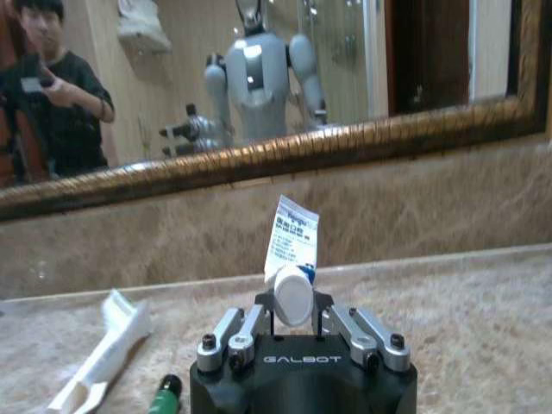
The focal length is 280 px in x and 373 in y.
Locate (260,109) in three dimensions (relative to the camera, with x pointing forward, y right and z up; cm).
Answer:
(124.0, -7.6, 34.4)

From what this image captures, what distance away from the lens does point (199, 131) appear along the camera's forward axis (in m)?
1.20

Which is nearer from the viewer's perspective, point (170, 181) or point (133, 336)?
point (133, 336)

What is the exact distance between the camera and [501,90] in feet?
1.30

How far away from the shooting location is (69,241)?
554 mm

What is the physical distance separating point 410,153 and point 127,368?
0.46 meters

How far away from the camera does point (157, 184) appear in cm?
49.9

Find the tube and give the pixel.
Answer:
(291, 245)

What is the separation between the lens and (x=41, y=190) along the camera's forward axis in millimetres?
527

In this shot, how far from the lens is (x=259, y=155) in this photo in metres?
0.46

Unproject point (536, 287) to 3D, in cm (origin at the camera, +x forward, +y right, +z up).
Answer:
(35.4, 33.1, -7.1)

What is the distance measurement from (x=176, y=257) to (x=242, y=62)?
892 mm

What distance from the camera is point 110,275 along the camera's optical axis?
0.55 metres

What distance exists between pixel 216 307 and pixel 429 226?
354 millimetres

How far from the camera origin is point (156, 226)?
52.0 cm

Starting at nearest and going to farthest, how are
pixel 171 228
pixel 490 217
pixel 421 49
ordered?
pixel 490 217 < pixel 171 228 < pixel 421 49

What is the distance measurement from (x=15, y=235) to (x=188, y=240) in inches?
14.75
